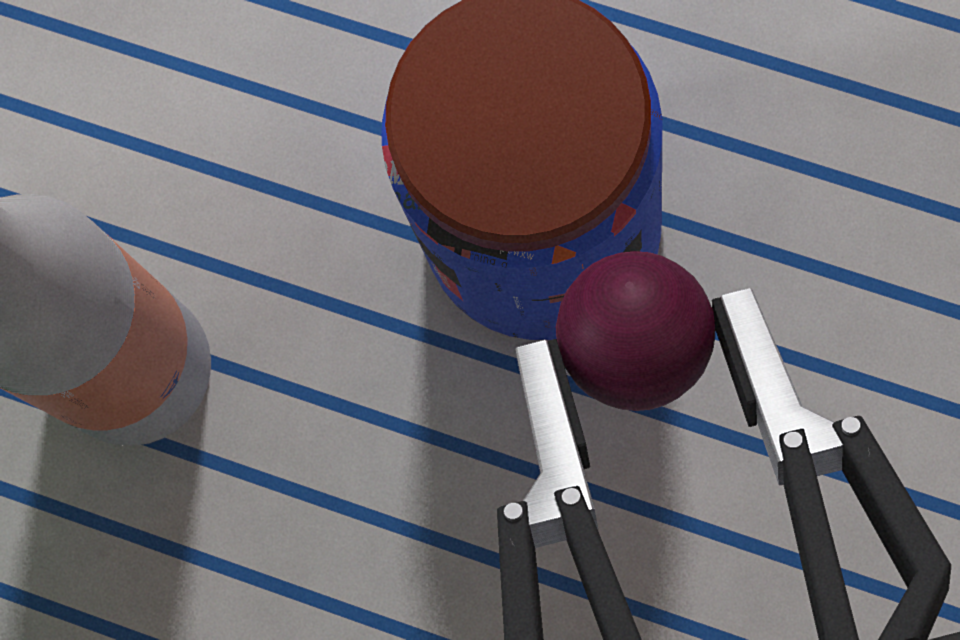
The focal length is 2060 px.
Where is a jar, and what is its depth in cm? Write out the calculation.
Pixel: (523, 154)
Opposite edges: (386, 170), (661, 170)
Span in the image = 661 - 386 = 275 px
Real span ~ 8.6 cm
Distance = focal length * real span / span in the image = 2060 * 8.6 / 275 = 64.4 cm
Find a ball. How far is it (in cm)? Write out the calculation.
Pixel: (635, 331)
Opposite edges: (614, 254), (658, 406)
Span in the image = sqrt((658 - 614)**2 + (406 - 254)**2) = 158 px
Real span ~ 4.2 cm
Distance = focal length * real span / span in the image = 2060 * 4.2 / 158 = 54.8 cm
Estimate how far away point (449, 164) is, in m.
0.625
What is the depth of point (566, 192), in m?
0.620
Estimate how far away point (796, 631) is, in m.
0.731
